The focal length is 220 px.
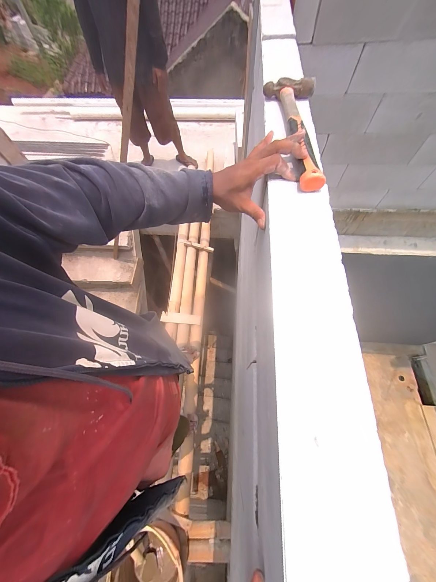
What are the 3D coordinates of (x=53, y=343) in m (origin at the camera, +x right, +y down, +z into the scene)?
(-0.154, 0.049, 0.204)

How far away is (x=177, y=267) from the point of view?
1.855 meters

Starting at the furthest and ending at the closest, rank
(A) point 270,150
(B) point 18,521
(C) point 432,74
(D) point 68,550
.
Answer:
1. (C) point 432,74
2. (A) point 270,150
3. (D) point 68,550
4. (B) point 18,521

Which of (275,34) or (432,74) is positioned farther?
(432,74)

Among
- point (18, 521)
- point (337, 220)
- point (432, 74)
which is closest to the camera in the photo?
point (18, 521)

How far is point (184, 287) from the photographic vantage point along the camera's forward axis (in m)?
1.731

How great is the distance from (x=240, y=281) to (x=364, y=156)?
138.8 centimetres

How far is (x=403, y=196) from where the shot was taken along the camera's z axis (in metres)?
1.915

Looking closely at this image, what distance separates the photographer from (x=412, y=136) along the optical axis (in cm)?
146.5

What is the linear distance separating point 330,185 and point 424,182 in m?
0.718

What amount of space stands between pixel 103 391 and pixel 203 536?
1.508 metres

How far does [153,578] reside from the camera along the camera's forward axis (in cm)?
105.3

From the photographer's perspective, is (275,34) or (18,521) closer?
(18,521)

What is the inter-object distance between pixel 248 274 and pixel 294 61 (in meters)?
0.858

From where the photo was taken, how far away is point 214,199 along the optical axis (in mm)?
409

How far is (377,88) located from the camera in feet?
4.124

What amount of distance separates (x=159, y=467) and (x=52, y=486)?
359mm

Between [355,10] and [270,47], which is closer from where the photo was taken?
[270,47]

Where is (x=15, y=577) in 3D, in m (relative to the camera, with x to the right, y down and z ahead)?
(-0.153, 0.216, 0.165)

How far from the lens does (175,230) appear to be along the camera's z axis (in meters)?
2.572

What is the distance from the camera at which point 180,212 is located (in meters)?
0.433

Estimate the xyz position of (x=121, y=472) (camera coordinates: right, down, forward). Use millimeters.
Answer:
(-130, 243, 293)

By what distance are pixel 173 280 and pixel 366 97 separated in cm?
171.3
